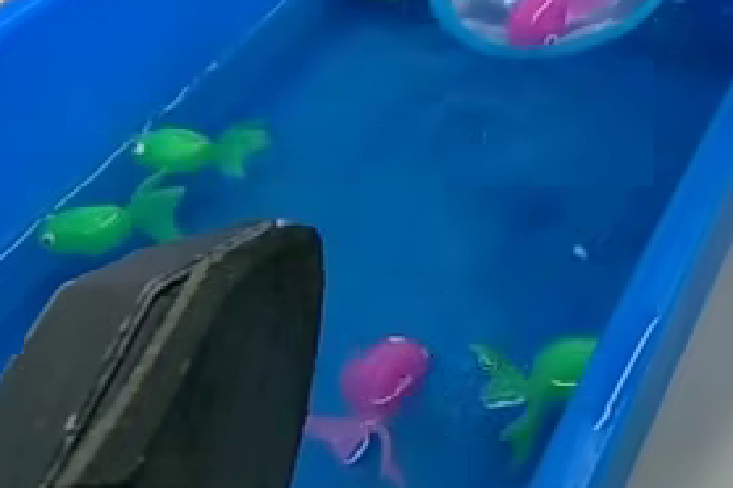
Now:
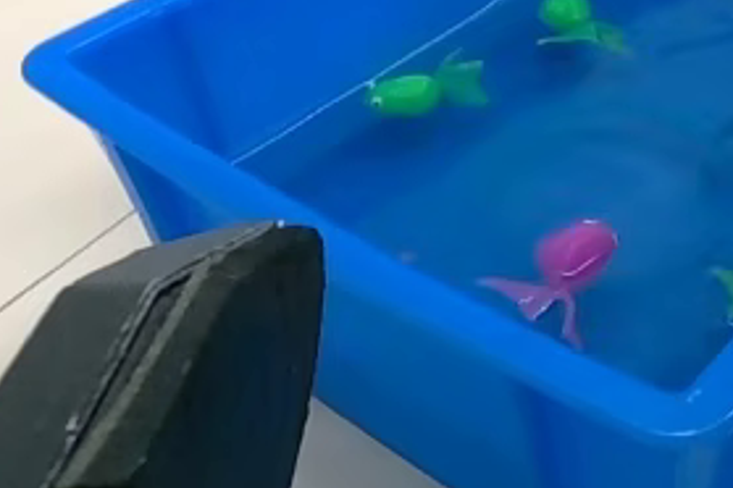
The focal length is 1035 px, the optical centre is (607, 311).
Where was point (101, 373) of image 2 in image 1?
on the gripper
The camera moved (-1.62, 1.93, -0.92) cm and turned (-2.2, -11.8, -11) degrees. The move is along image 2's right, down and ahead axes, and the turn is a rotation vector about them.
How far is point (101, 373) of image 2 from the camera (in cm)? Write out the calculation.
Match in image 1: it moves with the camera, so can't triangulate
Depth by eye ≈ 6.4 cm
